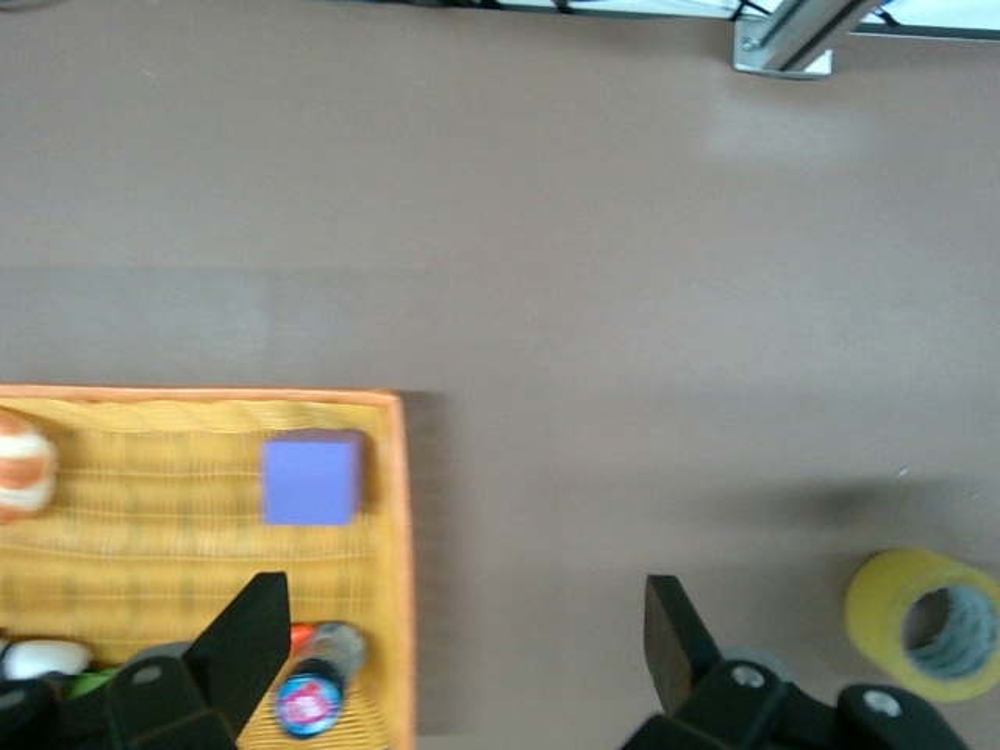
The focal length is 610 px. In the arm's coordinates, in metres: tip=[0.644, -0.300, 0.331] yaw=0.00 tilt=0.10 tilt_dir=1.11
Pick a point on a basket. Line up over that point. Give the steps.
Basket: at (150, 535)
Spot straight below the gripper: (475, 459)
Error right in the picture ~ -0.264 m
Error up in the picture ~ -0.056 m
Picture right, in the arm's axes = (cos(yaw), sin(yaw)) = (cos(0.00), sin(0.00)) = (1.000, 0.000)
Picture up, in the arm's axes = (-sin(yaw), cos(yaw)) = (0.000, 1.000)
Move = error right * picture right + error up * picture up = -0.264 * (1.000, 0.000) + (-0.056) * (0.000, 1.000) = (-0.264, -0.056) m
Goal = tip + move = (0.644, -0.300) + (-0.264, -0.056) = (0.380, -0.356) m
Length of the move = sqrt((-0.264)**2 + (-0.056)**2) = 0.270 m
Lined up to begin with (within 0.02 m)? 0.270 >= 0.02, so no
